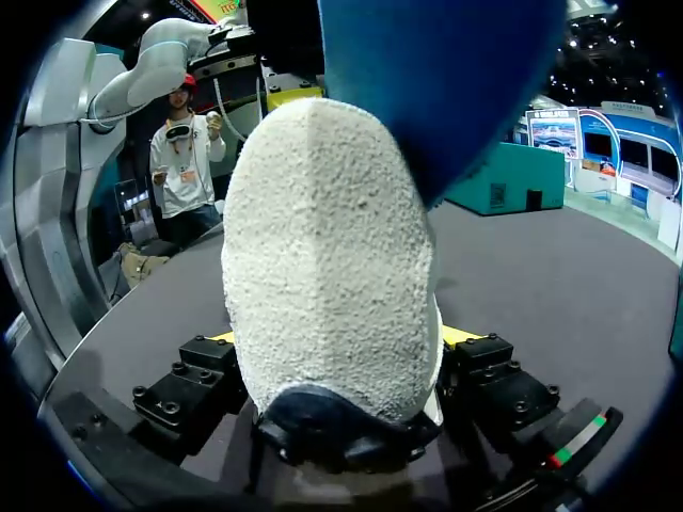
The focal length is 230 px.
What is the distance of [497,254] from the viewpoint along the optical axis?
22.5 cm

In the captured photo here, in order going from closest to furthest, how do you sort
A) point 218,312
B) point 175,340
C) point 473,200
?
point 175,340
point 218,312
point 473,200

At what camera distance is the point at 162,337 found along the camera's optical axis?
0.15 metres

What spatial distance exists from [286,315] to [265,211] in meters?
0.03

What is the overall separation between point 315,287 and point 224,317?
0.18 meters

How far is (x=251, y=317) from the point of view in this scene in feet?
0.17

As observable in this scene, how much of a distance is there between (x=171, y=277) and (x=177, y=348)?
0.20 metres

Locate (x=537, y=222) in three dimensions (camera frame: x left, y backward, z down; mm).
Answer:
(-348, -302, -42)

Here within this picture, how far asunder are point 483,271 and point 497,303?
0.180ft

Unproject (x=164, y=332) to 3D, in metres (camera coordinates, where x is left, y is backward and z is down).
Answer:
(0.178, -0.156, 0.085)

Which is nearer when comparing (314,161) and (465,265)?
(314,161)

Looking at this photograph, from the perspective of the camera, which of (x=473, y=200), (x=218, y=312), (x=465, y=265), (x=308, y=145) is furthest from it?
(x=473, y=200)

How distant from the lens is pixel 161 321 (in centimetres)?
17.3

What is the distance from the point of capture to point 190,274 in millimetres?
282

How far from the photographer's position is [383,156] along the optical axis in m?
0.05

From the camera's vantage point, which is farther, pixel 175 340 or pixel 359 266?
pixel 175 340

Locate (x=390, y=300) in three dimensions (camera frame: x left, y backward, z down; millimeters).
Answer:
(-10, -50, 12)

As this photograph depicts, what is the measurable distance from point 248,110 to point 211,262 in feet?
8.75

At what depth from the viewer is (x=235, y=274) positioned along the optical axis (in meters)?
0.06

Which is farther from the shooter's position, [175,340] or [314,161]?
[175,340]

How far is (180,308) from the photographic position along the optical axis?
0.20 m

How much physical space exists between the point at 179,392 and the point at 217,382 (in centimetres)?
1.4

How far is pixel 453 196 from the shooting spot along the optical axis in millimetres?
470
